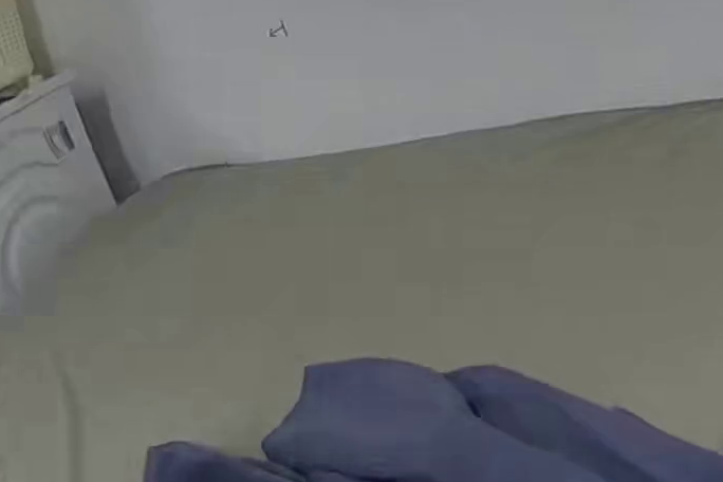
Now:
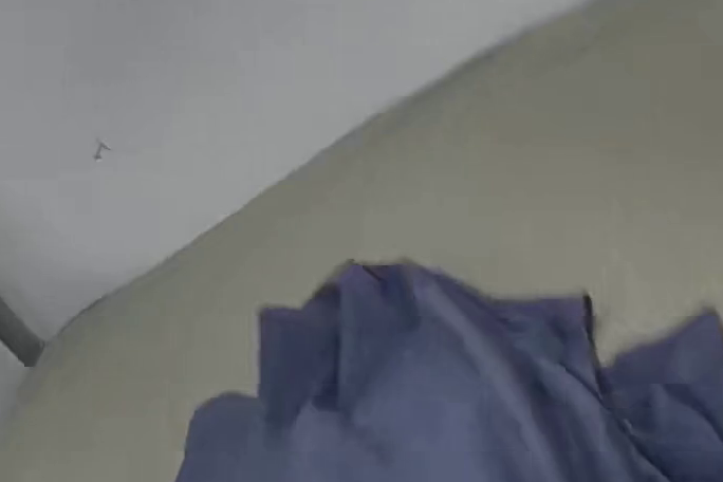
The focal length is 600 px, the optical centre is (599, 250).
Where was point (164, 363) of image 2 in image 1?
[293, 266]
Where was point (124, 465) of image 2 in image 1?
[228, 351]
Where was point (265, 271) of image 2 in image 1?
[428, 225]
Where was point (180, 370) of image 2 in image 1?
[314, 283]
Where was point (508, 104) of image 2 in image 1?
[710, 170]
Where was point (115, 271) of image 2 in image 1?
[239, 146]
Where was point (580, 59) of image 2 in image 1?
out of view
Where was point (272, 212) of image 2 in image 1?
[434, 166]
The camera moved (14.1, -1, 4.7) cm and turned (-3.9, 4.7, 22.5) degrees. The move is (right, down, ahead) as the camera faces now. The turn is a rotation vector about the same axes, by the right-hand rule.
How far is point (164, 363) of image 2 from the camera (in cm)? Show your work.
Same point in image 1: (293, 266)
Lens distortion: too large to triangulate
Depth ≈ 64.1 cm
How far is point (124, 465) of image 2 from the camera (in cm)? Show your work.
Same point in image 1: (228, 351)
Lens distortion: too large to triangulate
Depth ≈ 49.3 cm
